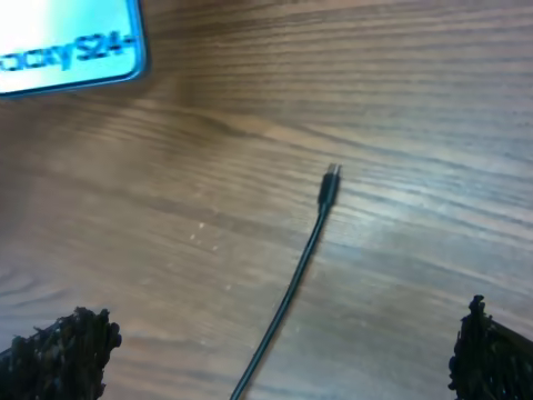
**What horizontal-and-vertical displacement aligns the gripper with the phone at pixel 51,45, in cm? Roughly is fine. Say it as you would aloud.**
nine centimetres left, seven centimetres up

**Robot, how far forward along the approach axis is the phone at pixel 51,45 from your fingertips, in cm? Roughly is fine. Say it as you would aloud.**
eight centimetres

